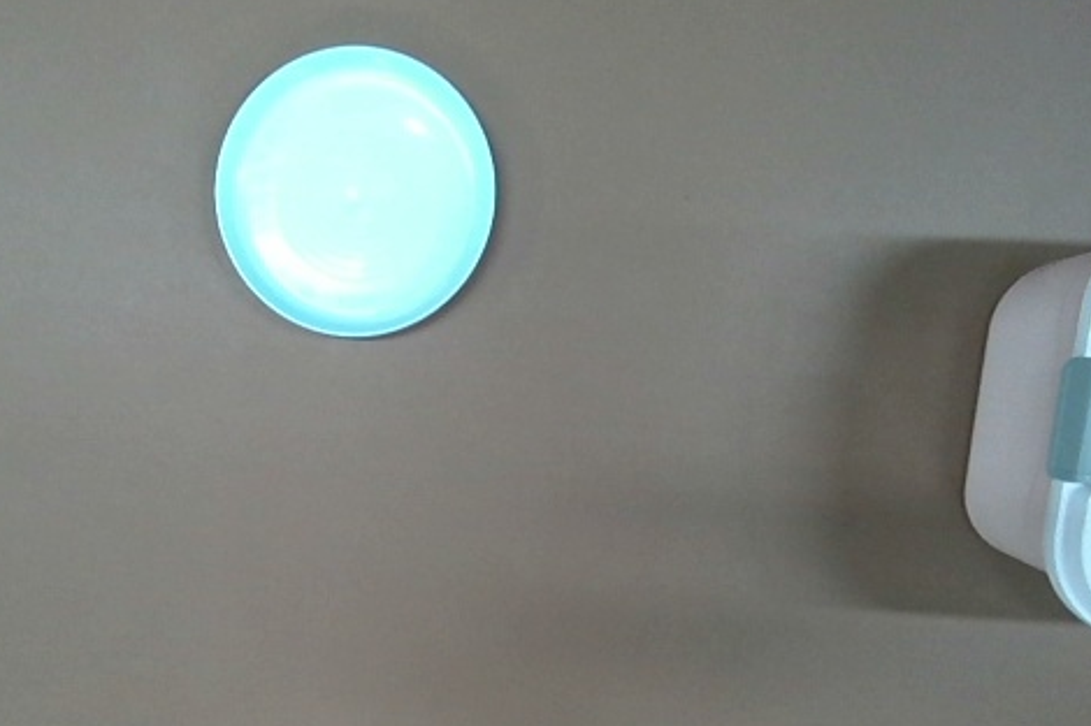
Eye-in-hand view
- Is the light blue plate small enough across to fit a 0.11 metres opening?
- No.
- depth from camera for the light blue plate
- 0.598 metres.
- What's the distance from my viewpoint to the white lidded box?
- 0.462 metres.
